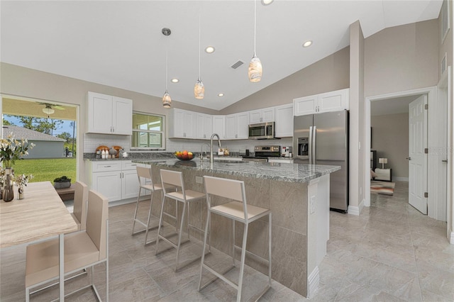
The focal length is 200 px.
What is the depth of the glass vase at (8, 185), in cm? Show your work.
Endpoints: (7, 167), (7, 202)
True span: about 24.0 cm
Span in pixels = 202 - 167 = 35 px
Distance = focal length * true span / span in pixels = 200 * 24.0 / 35 = 137.1 cm
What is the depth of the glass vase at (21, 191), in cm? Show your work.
Endpoints: (20, 185), (20, 199)
True span: about 11.0 cm
Span in pixels = 199 - 185 = 14 px
Distance = focal length * true span / span in pixels = 200 * 11.0 / 14 = 157.1 cm
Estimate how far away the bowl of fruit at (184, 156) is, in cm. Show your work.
Endpoints: (174, 155), (194, 155)
True span: about 28.2 cm
Span in pixels = 194 - 174 = 20 px
Distance = focal length * true span / span in pixels = 200 * 28.2 / 20 = 282.0 cm
